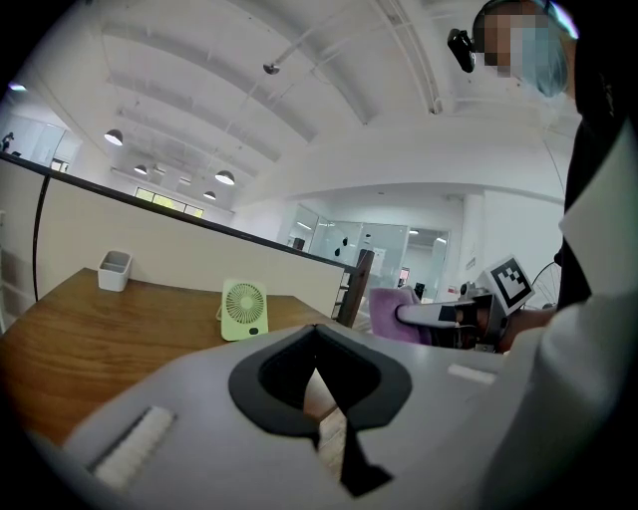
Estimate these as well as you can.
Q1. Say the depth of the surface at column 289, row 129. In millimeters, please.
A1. 2988 millimeters

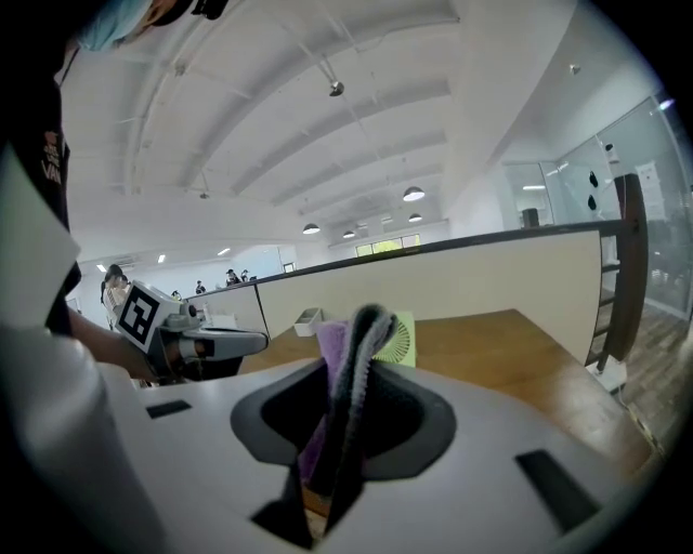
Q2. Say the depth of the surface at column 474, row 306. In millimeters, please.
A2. 511 millimeters

